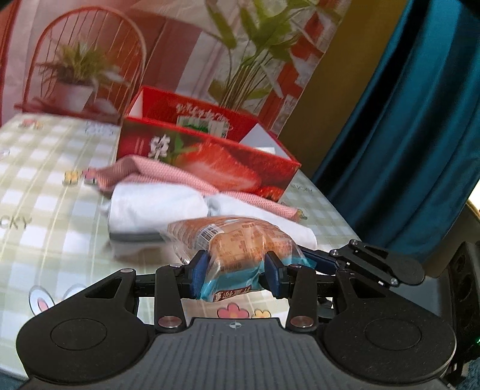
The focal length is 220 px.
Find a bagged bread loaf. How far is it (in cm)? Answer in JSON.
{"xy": [240, 240], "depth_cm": 14.8}
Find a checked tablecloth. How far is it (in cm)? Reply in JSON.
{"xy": [45, 186], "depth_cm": 25.1}
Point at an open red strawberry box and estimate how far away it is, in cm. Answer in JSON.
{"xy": [210, 156], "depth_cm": 32.9}
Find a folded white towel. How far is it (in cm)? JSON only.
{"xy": [156, 210], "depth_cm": 23.8}
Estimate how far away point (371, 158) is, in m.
0.602
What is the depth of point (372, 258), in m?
0.177
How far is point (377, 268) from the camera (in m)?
0.171
